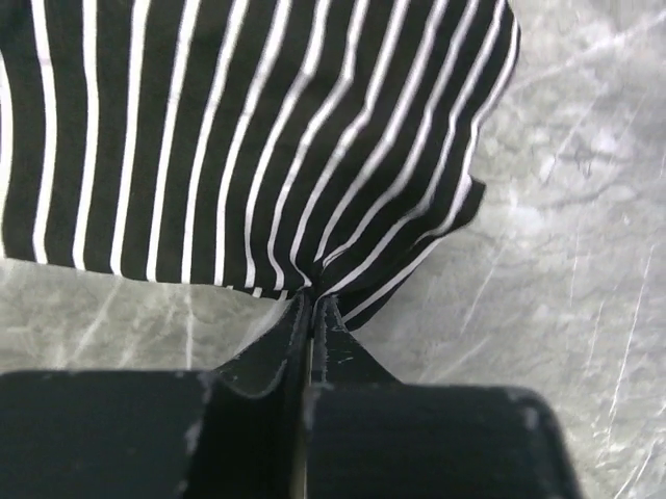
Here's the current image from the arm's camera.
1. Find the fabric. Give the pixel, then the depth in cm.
(251, 146), 13.5 centimeters
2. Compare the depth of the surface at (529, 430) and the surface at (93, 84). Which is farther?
The surface at (93, 84) is the farther one.
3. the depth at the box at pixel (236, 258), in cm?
I can't tell, because I don't see any box.
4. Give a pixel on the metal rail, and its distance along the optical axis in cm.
This image doesn't seem to have a metal rail in it.
